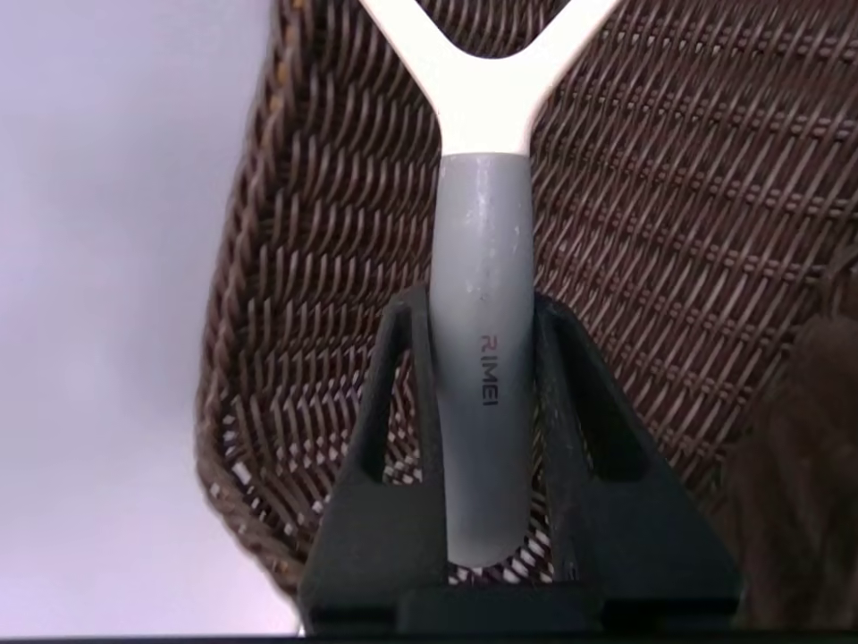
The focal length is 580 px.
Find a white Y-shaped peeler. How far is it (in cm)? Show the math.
Pixel: (483, 223)
Edges: (490, 58), (490, 564)
Size in the image = 564 - 58 = 506 px
Physical size ≈ 9.3 cm
Distance = focal length · physical size / size in the image = 580 · 9.3 / 506 = 10.7 cm
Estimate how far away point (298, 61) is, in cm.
17.3
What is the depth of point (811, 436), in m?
0.139
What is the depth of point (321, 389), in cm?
23.8
